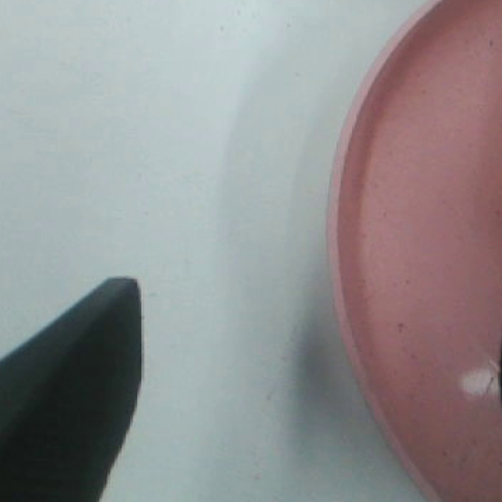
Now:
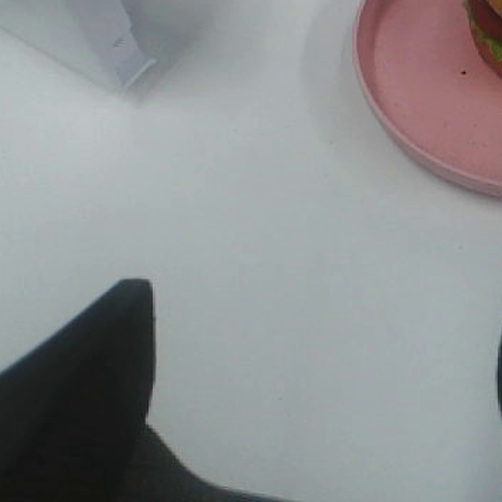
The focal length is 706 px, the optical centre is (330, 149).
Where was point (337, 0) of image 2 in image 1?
[294, 53]
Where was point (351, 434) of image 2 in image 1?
out of view
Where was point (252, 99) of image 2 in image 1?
[116, 267]
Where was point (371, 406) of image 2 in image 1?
out of view
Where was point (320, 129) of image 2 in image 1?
[247, 357]
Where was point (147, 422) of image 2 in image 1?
on the gripper
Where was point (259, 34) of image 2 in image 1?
[139, 111]
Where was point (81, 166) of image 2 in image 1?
out of view
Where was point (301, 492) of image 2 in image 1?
out of view
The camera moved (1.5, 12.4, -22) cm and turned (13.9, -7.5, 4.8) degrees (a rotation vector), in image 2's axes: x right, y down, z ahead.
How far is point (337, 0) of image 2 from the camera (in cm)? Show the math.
Match in image 1: (294, 53)
Lens distortion: small
Corrected for the turn = (294, 53) rotated by (-13.9, 7.5, -4.8) degrees = (386, 225)
Shift in y = 225 - 0 = 225 px
Pixels from centre = 225 - 149 = 76 px
Depth = (focal length · move down - pixels from centre · move ahead) / shift = (706 · 12.4 - 76 · (-22)) / 225 = (8754.4 - (-1672)) / 225 = 10426.4 / 225 = 46.3 cm
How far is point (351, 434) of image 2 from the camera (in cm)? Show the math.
Match in image 1: out of view, so can't triangulate
Estimated depth ≈ 32.1 cm
